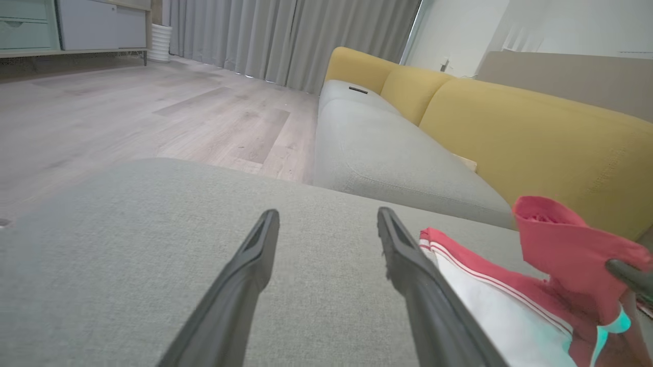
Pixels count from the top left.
Would you say the spot at 445,186 lies more than 0.29 m from where the camera is?
Answer: yep
From the camera, how far is the spot at 493,33?
Answer: 1.57 m
What is the distance between the camera and the spot at 308,135?
Answer: 1.87 m
How far away from the viewer does the spot at 262,83 sit?
Answer: 3.20 m
The spot at 156,122 or the spot at 274,290, which one's closer?
Answer: the spot at 274,290
What's the z-distance of the spot at 56,272 from the camera?
Answer: 0.19 m
Could you work out the distance between the spot at 274,290 and the spot at 56,272?
Answer: 0.18 m
